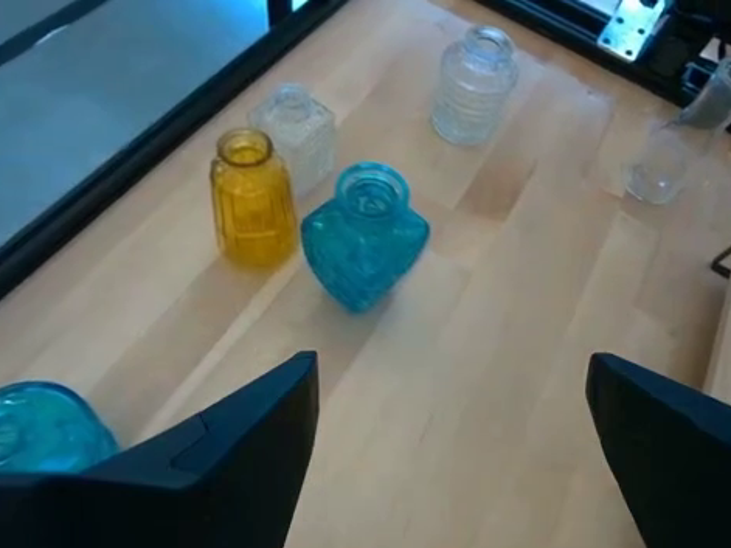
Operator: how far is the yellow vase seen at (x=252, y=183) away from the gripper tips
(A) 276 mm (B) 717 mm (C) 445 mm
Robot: A
